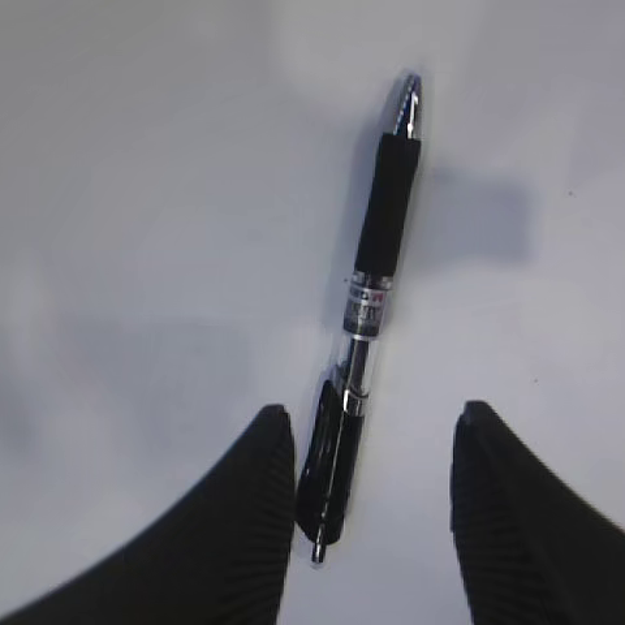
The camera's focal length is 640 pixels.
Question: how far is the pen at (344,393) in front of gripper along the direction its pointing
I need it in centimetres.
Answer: 5.9 centimetres

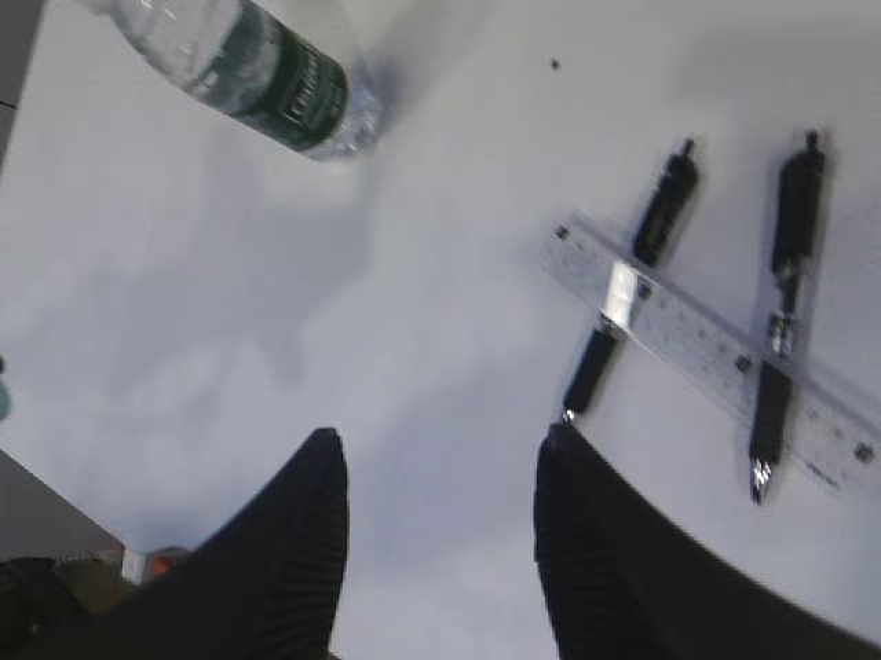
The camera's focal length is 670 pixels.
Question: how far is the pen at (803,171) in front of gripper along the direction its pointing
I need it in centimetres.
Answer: 16.7 centimetres

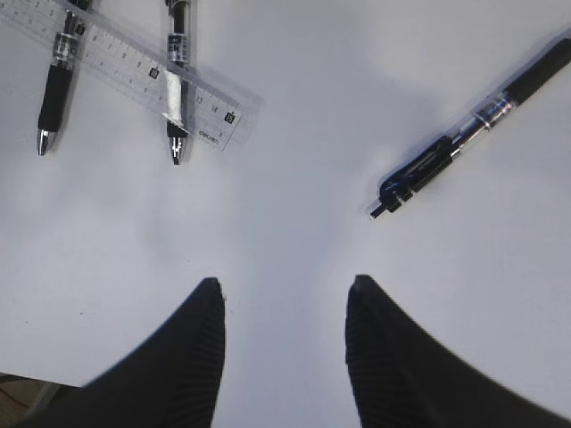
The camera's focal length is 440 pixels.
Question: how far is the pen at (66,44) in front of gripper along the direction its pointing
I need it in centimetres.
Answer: 17.1 centimetres

